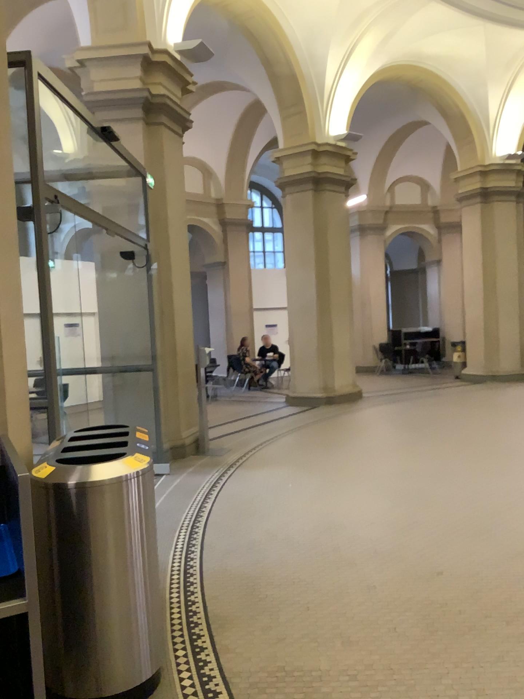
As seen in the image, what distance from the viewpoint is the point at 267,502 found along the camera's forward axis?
495 centimetres

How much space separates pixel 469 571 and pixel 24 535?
278 cm

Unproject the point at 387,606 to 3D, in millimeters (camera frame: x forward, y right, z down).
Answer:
(3131, 666, 1384)

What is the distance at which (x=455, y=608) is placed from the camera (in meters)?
3.08

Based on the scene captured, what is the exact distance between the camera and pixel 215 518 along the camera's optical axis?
4.63 metres

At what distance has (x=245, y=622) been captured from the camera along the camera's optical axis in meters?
3.03

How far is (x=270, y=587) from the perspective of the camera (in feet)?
11.2

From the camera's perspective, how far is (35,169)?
10.0 feet

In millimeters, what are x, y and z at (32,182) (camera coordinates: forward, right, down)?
(3057, -1203, -859)

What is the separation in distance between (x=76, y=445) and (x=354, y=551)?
2009 millimetres

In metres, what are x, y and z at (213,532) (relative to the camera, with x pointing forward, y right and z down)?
(4.35, -0.37, 1.37)

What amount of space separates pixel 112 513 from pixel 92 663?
59 cm

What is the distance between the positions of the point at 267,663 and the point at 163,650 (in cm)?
48

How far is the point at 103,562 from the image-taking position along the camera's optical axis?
2342mm

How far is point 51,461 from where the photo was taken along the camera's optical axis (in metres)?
2.65

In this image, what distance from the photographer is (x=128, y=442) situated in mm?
3105
